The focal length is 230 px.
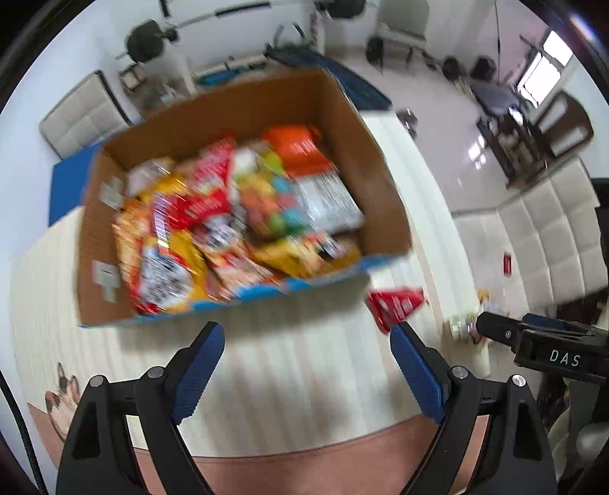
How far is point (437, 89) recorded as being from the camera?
4.422 feet

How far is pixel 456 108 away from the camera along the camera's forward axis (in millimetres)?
1291

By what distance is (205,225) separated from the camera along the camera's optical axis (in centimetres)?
23.3

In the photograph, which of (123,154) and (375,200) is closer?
(375,200)

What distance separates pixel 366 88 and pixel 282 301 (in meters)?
1.443

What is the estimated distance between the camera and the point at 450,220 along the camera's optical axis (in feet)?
0.908

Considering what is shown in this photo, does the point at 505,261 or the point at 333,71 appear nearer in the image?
the point at 505,261

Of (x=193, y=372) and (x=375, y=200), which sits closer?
(x=193, y=372)

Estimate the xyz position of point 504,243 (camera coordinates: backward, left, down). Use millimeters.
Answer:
(-565, -654, -45)

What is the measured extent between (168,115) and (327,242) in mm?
254

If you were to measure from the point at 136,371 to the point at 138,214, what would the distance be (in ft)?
0.661

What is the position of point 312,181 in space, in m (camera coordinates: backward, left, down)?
(-0.243, -0.006, -0.082)

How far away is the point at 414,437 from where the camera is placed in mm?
206

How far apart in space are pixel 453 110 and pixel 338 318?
76.01 inches

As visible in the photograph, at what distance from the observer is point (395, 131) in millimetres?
313

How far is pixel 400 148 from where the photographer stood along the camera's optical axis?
0.999 feet

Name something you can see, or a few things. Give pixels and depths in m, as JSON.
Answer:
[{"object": "pale table", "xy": [297, 366], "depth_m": 0.232}, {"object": "open cardboard box", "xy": [381, 183], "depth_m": 0.179}]

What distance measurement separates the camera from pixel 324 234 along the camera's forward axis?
0.225 metres
